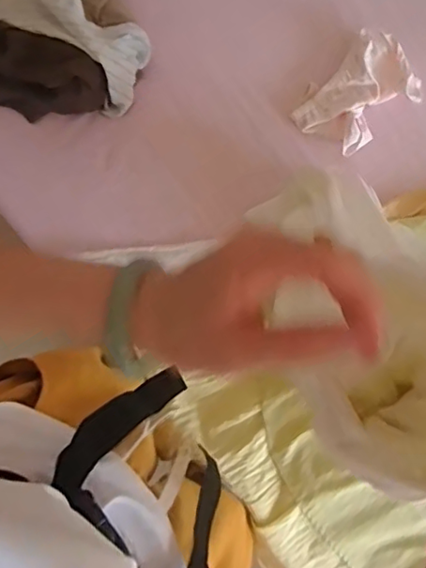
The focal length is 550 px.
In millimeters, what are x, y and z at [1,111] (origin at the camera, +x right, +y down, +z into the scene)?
(-349, -294, 935)

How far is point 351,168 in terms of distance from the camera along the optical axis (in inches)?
33.16

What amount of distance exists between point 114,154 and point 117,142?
0.83 inches

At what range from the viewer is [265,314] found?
259 mm

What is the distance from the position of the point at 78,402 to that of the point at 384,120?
2.043ft

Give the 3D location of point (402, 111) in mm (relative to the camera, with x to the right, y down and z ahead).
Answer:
(317, -288, 850)

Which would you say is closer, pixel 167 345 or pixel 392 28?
pixel 167 345

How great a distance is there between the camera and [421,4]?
0.825 metres

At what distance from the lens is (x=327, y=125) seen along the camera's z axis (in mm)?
851

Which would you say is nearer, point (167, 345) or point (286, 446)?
point (167, 345)

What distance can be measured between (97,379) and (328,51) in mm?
614

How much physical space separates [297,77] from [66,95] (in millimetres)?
369

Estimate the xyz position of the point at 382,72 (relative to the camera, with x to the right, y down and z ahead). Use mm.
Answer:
(278, -347, 826)

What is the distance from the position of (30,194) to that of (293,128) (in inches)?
17.36

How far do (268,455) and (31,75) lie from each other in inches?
26.46

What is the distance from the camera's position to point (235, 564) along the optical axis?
2.121 ft

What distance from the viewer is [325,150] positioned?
2.798ft

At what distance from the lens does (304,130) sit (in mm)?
862

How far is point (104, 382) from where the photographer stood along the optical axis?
0.638 metres

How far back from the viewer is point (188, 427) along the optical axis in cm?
84.6
